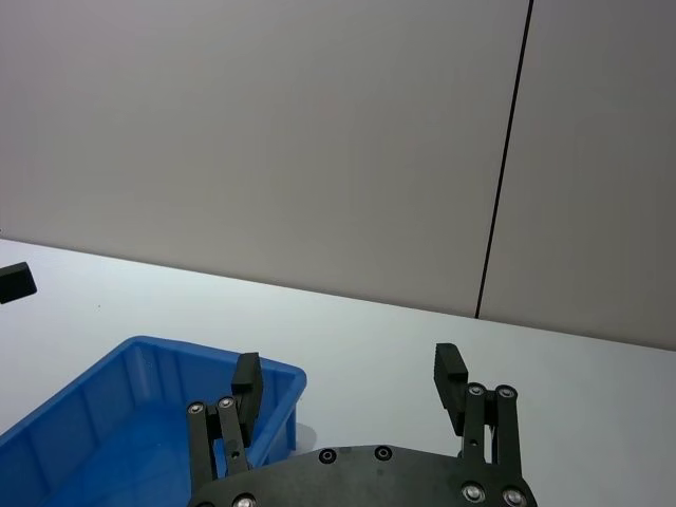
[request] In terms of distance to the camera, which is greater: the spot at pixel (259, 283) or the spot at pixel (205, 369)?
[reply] the spot at pixel (259, 283)
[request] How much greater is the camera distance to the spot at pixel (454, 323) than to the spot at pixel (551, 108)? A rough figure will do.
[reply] 91 millimeters
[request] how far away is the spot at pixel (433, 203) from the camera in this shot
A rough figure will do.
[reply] 528 millimeters
